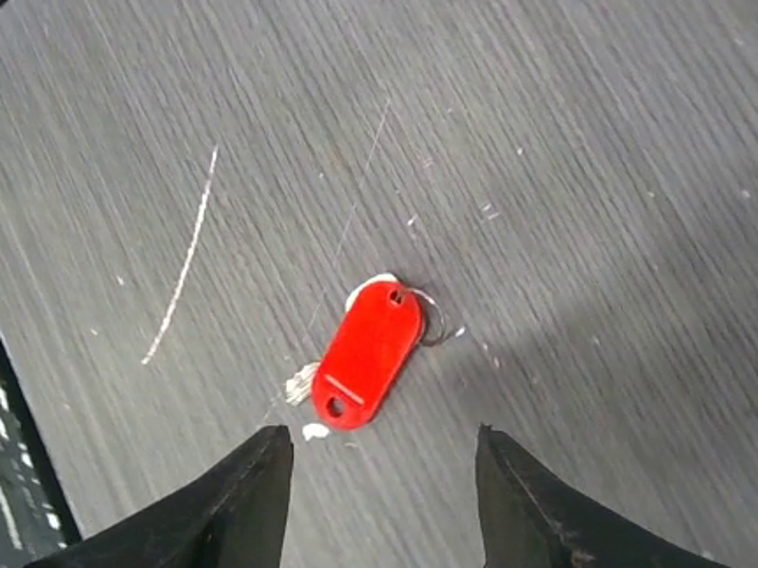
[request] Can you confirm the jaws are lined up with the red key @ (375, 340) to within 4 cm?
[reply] yes
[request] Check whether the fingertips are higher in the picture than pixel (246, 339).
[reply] no
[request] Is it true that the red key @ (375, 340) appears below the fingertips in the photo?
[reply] no
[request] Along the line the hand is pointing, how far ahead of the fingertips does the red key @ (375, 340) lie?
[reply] 1.9 in
